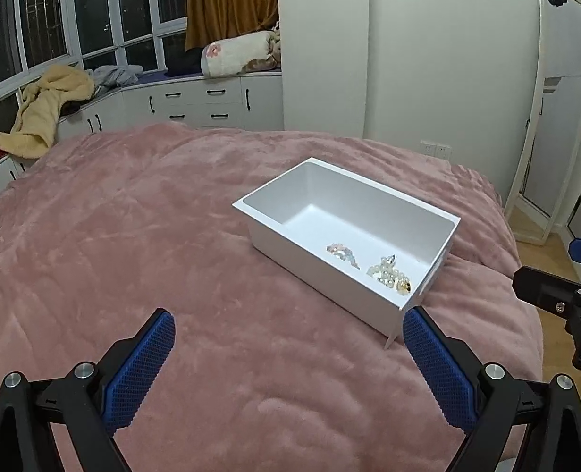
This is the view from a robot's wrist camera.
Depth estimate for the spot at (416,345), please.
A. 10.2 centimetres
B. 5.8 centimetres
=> A. 10.2 centimetres
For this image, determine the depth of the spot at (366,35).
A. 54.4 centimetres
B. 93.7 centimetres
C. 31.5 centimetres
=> B. 93.7 centimetres
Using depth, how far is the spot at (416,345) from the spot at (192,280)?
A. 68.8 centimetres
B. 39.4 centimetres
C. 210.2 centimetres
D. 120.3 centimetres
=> B. 39.4 centimetres
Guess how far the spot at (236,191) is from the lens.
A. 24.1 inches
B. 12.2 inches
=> A. 24.1 inches
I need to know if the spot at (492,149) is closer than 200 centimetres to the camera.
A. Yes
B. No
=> A. Yes
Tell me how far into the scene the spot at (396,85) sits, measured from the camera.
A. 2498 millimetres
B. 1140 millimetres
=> B. 1140 millimetres
